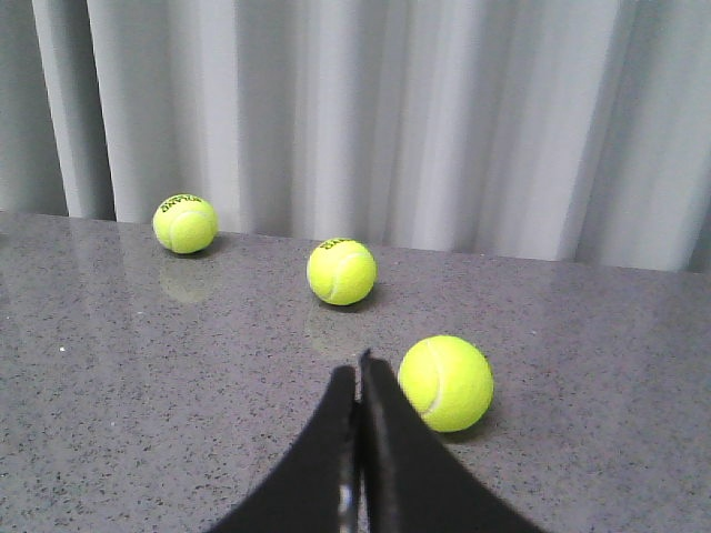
Prompt: From the camera's point of view, is the spot at pixel (112, 421) more than 60cm away? True or false?
Response: False

Prompt: Distance of the spot at pixel (630, 214) from the lens, in cm?
Response: 67.9cm

Prompt: Estimate the distance from the camera to the spot at pixel (308, 37). Report lengths in cm.
Response: 61.5cm

Prompt: So how far away from us is the spot at pixel (163, 158) in this picture, in cm?
Response: 69.1cm

Prompt: Could you estimate how far the spot at pixel (529, 501) is from the camera, in cm?
Response: 34.8cm

Prompt: The spot at pixel (677, 445) is less than 90cm from camera, true? True or false?
Response: True

